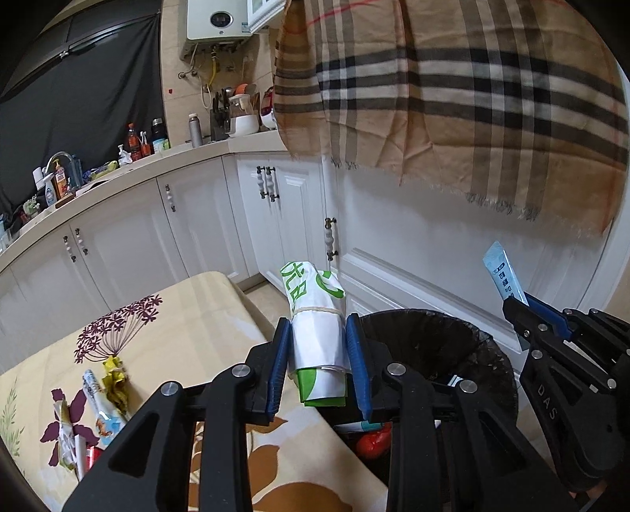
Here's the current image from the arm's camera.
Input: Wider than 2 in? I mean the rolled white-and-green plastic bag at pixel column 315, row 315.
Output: no
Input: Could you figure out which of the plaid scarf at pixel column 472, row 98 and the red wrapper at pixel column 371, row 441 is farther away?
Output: My answer is the red wrapper.
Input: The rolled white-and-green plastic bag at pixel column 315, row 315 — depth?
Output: That's 116 mm.
